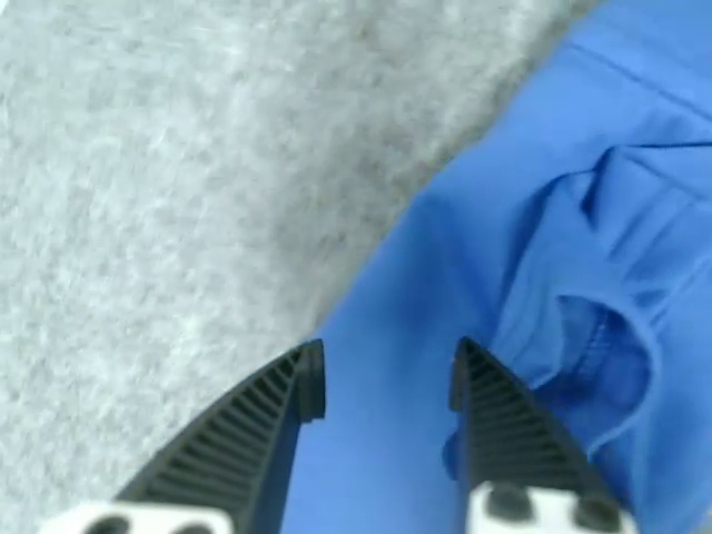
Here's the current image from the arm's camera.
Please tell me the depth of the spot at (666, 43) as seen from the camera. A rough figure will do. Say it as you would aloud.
thirteen centimetres
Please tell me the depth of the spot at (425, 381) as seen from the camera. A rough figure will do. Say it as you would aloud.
fifteen centimetres
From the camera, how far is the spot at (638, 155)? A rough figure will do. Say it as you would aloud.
thirteen centimetres
